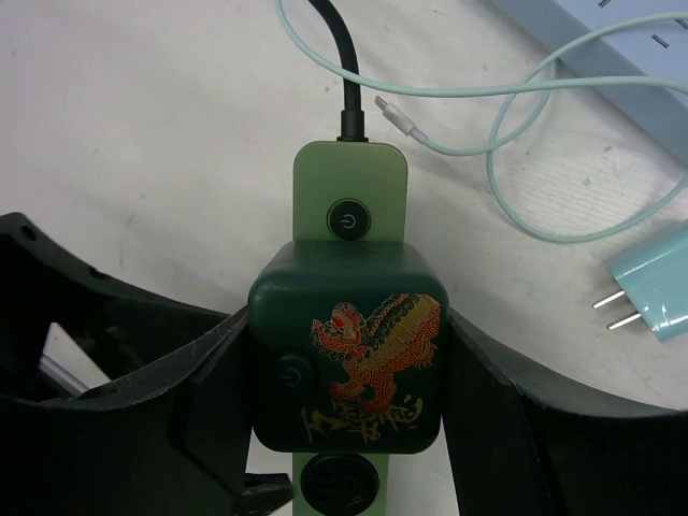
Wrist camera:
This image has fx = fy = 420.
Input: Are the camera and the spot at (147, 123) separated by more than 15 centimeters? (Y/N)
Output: Y
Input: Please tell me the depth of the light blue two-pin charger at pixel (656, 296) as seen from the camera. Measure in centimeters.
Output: Roughly 18.6 centimeters.
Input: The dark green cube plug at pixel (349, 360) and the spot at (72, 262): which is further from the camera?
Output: I think the spot at (72, 262).
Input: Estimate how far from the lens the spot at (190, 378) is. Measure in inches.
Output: That's 3.3 inches.
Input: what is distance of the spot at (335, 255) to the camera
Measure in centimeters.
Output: Depth: 14.0 centimeters.
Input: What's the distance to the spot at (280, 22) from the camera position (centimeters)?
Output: Maybe 27.2 centimeters.
